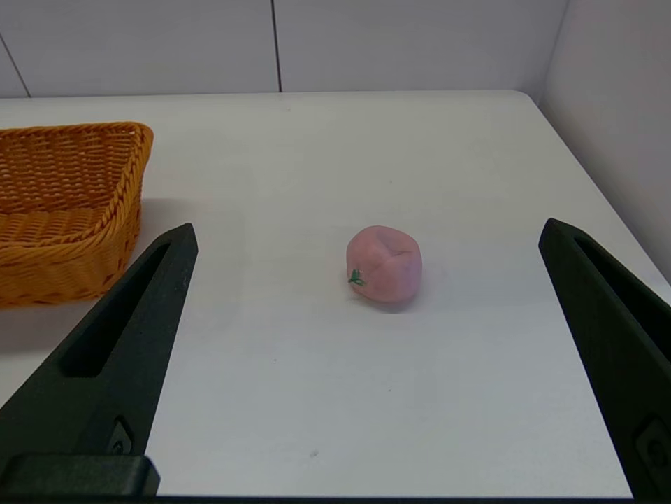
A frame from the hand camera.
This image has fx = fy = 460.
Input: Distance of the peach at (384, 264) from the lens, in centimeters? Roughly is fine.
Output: 35 centimeters.
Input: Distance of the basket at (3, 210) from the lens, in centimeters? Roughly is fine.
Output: 47 centimeters.
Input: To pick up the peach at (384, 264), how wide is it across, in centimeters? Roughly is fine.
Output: 6 centimeters.
